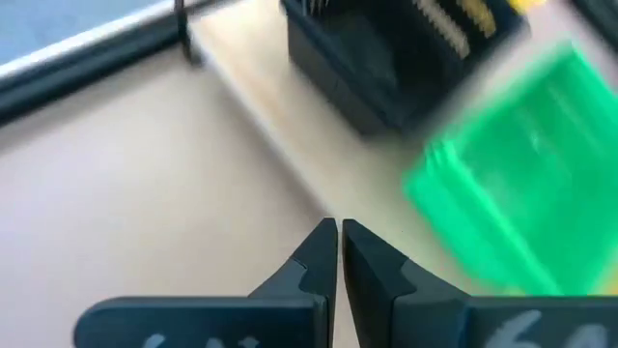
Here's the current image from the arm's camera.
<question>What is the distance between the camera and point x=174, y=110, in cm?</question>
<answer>23.7 cm</answer>
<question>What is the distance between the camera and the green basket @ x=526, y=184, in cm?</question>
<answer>24.6 cm</answer>
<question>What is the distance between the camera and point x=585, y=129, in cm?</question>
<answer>22.5 cm</answer>
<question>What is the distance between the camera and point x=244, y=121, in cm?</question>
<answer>25.1 cm</answer>
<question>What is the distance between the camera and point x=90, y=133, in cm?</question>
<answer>21.6 cm</answer>
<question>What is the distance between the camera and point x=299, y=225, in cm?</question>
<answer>24.1 cm</answer>
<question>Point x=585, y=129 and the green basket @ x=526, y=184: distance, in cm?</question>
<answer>5.4 cm</answer>
